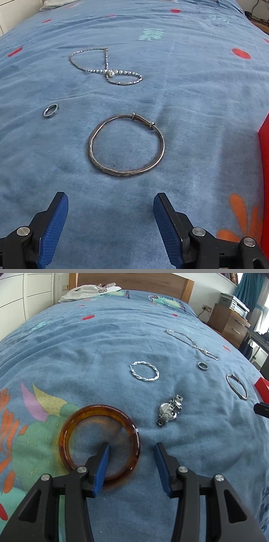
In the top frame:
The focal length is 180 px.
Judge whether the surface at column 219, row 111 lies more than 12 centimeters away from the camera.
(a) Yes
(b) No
(a)

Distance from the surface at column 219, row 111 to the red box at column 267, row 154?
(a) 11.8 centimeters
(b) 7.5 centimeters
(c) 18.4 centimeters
(b)

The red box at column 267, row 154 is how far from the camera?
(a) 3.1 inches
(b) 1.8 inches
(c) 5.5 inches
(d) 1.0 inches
(c)

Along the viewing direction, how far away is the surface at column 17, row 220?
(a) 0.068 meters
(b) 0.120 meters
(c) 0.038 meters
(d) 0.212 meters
(b)

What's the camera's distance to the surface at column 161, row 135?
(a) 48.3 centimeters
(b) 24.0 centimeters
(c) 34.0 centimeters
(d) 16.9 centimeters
(d)

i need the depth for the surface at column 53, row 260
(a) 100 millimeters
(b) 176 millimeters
(a)

